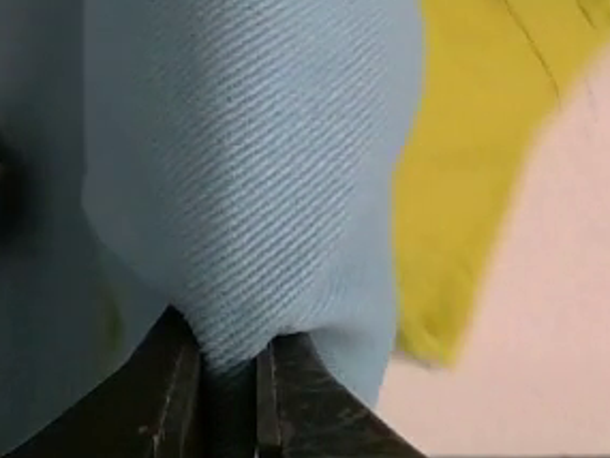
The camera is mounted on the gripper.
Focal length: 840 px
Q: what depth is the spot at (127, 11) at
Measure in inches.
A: Its depth is about 5.8 in.
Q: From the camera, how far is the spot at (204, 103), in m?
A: Its depth is about 0.136 m.
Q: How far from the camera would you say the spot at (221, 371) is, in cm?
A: I'd estimate 12.4 cm.
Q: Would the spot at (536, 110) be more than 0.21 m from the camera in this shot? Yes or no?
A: Yes.
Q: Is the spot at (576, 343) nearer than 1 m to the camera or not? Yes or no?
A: Yes.
